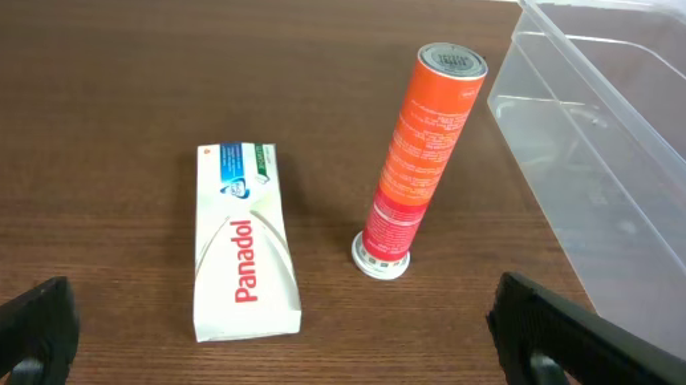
how wide the white Panadol box is?
a: 10.5 centimeters
b: 7.1 centimeters
c: 4.7 centimeters
c
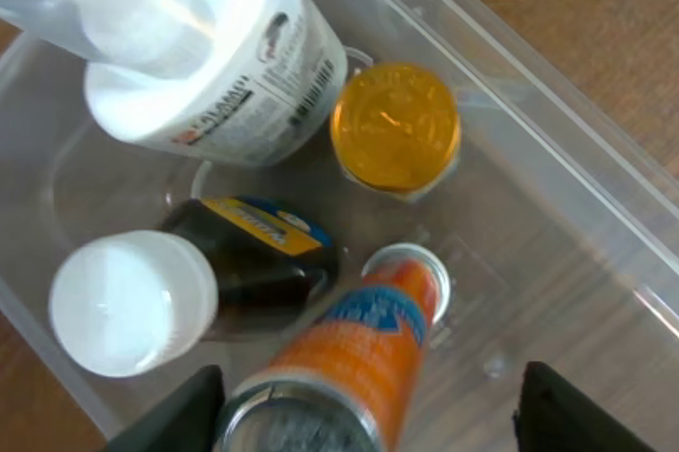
how wide the small gold-lidded jar is?
a: 14.4 centimeters
b: 7.6 centimeters
c: 4.0 centimeters
d: 2.1 centimeters
c
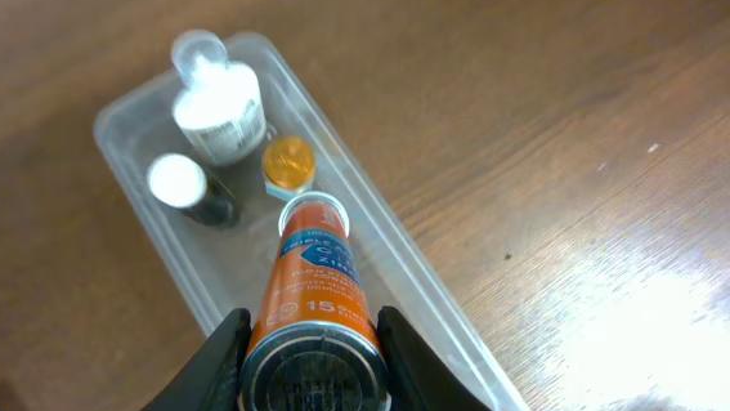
how wide the white cap at (177,177) is?
a: 3.4 centimeters
b: 10.1 centimeters
c: 4.9 centimeters
d: 7.0 centimeters
a
